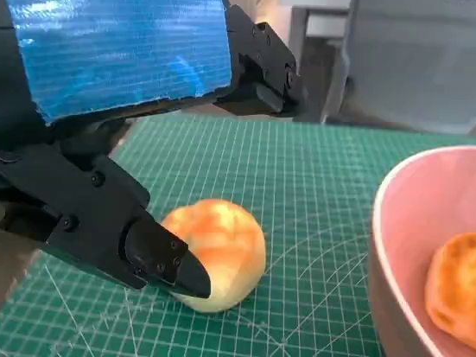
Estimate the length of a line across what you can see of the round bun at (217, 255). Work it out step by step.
True size ≈ 7.1 cm
Endpoints: (208, 200), (226, 309)
Size in pixels = √((226 - 208)² + (309 - 200)²) = 110 px
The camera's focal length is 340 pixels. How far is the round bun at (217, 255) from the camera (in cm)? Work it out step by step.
Depth = focal length × true size / size in pixels = 340 × 7.1 / 110 = 21.9 cm
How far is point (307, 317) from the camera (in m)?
0.220
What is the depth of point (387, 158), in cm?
37.4
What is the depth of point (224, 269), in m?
0.206
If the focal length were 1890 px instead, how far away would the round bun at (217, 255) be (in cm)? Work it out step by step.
Depth = focal length × true size / size in pixels = 1890 × 7.1 / 110 = 122.0 cm
